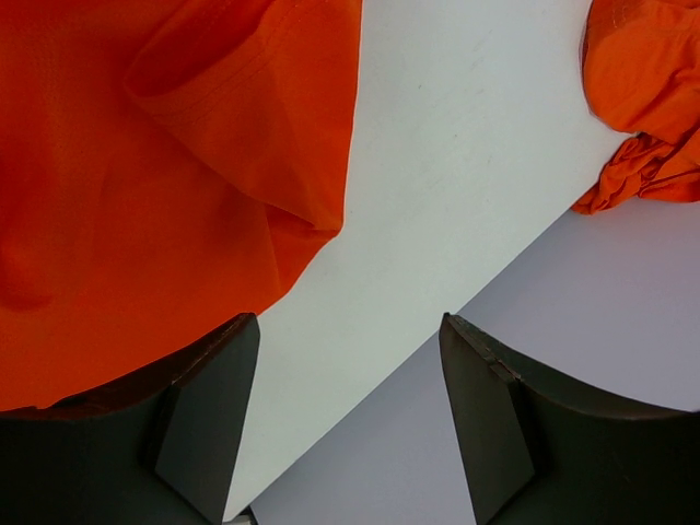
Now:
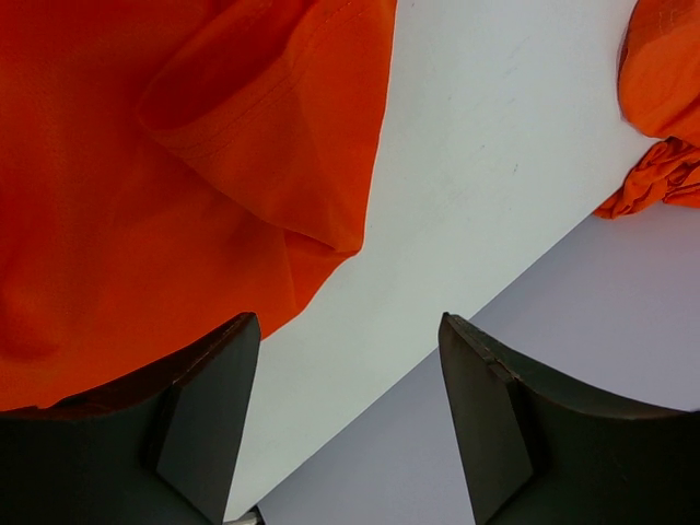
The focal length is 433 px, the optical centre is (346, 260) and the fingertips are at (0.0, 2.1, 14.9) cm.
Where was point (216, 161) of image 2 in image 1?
[197, 130]
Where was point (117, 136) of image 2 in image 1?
[107, 104]
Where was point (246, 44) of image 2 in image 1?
[223, 22]
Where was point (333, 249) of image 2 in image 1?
[312, 227]
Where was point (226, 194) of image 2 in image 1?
[208, 164]
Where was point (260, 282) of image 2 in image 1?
[245, 260]
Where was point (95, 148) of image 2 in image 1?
[88, 114]
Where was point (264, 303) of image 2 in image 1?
[249, 282]
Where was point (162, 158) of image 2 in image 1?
[149, 127]
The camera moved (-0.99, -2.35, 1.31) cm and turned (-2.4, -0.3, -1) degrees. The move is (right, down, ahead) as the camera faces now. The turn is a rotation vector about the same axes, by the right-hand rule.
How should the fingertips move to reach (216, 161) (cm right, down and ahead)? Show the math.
In image 1: (197, 130)
Lens distortion: small
With the camera's turn undone = (197, 130) rotated by (2.4, 0.3, 1) degrees = (200, 108)
Shift in y = 108 − 161 = -53 px
Pixels from centre = 108 − 260 = -152 px
Depth = (focal length × move down − pixels from centre × move ahead) / shift = (433 × (-2.35) − (-152) × 1.31) / (-53) = (-1017.55 − (-199.12)) / (-53) = -818.43 / (-53) = 15.4 cm
Right of the camera = (x − centre x) × depth / focal length = (216 − 346) × 15.4 / 433 = -4.6 cm
Down from the camera = (y − centre y) × depth / focal length = (161 − 260) × 15.4 / 433 = -3.5 cm
Offset = (right, down, depth) − fingertips = (-4.6, -3.5, 15.4) − (0.0, 2.1, 14.9) = (-4.6, -5.6, 0.5) cm
Between the fingers? no
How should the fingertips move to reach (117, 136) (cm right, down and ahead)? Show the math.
In image 1: (107, 104)
Lens distortion: small
With the camera's turn undone = (107, 104) rotated by (2.4, 0.3, 1) degrees = (109, 79)
Shift in y = 79 − 136 = -57 px
Pixels from centre = 79 − 260 = -181 px
Depth = (focal length × move down − pixels from centre × move ahead) / shift = (433 × (-2.35) − (-181) × 1.31) / (-57) = (-1017.55 − (-237.11)) / (-57) = -780.44 / (-57) = 13.7 cm
Right of the camera = (x − centre x) × depth / focal length = (117 − 346) × 13.7 / 433 = -7.2 cm
Down from the camera = (y − centre y) × depth / focal length = (136 − 260) × 13.7 / 433 = -3.9 cm
Offset = (right, down, depth) − fingertips = (-7.2, -3.9, 13.7) − (0.0, 2.1, 14.9) = (-7.2, -6.0, -1.2) cm
Between the fingers? no
